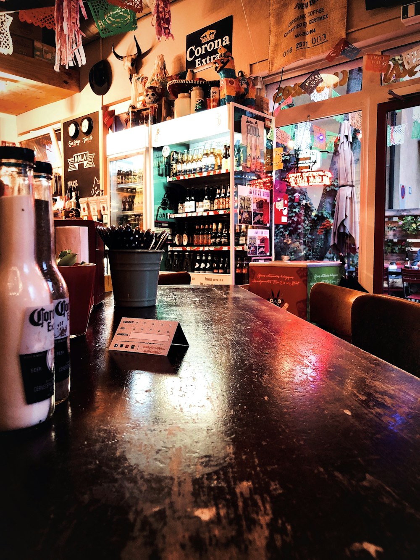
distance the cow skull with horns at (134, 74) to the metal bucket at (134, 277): 2.64 metres
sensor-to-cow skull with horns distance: 3.42 metres
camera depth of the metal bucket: 1.17 metres
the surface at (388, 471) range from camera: 0.67 metres
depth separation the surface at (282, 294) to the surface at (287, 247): 1.44 metres
